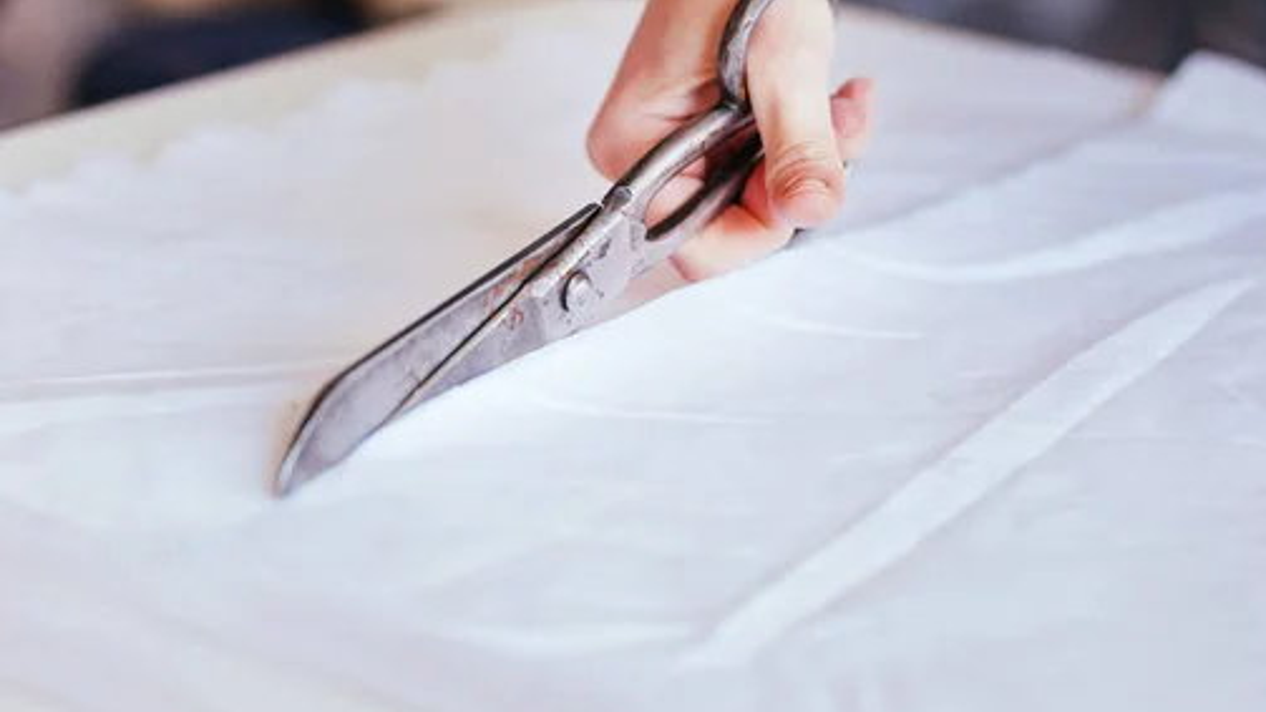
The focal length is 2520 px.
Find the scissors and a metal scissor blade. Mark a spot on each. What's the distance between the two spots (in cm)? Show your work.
Scissors: at (557, 262), depth ≈ 76.0 cm
Metal scissor blade: at (414, 363), depth ≈ 72.1 cm
Offset in the image plane ≈ 4.8 cm
Depth offset = 76.0 - 72.1 = 3.9 cm
Distance = sqrt(offset in the image plane^2 + depth offset^2) = sqrt(4.8^2 + 3.9^2) = 6.2 cm
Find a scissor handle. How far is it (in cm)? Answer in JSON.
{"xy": [713, 127], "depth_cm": 82.3}
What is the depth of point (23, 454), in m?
0.718
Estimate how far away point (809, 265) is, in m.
0.855
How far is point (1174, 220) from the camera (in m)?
0.925
